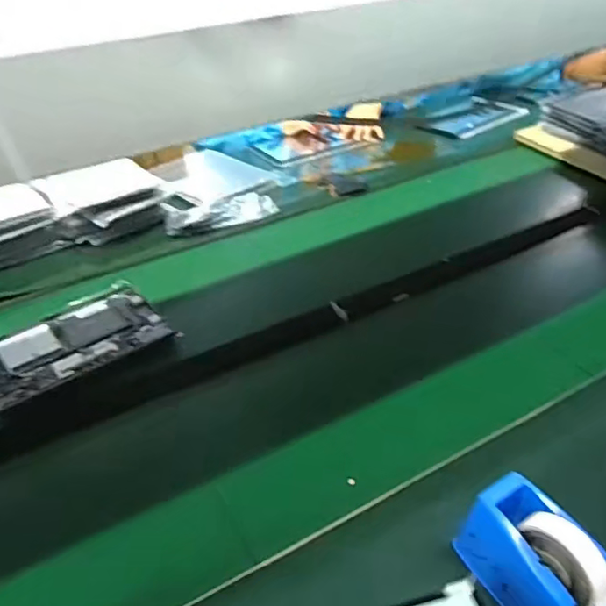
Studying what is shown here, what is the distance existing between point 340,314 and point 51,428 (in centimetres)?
43.8

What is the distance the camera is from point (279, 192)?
121.5cm

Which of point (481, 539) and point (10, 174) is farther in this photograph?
point (481, 539)

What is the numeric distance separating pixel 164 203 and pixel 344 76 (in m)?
0.93

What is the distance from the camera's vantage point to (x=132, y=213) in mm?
1105

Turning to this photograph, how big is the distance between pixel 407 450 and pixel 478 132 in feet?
3.42

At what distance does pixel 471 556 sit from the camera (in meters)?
0.49

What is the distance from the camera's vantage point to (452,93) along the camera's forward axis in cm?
170.7

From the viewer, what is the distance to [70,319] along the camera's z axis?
89.6 cm

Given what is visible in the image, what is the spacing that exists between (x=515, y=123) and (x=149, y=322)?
1125mm

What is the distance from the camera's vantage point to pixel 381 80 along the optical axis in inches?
13.26

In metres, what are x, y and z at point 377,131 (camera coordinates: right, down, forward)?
(0.194, -0.408, 1.462)

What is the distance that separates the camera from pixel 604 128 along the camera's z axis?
1229 mm

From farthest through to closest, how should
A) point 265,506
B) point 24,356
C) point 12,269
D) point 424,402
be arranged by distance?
1. point 12,269
2. point 24,356
3. point 424,402
4. point 265,506

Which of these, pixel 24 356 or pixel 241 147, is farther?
pixel 241 147

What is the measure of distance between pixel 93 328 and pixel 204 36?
0.66 meters

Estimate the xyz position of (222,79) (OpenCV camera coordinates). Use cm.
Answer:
(-3.7, -10.5, 30.2)

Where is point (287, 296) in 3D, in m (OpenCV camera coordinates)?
(-0.022, -0.004, 0.990)

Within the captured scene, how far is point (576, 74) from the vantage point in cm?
168.9

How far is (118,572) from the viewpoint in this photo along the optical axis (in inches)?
23.07

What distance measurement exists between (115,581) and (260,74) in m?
0.52

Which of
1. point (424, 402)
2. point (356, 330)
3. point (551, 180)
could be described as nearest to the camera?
point (424, 402)
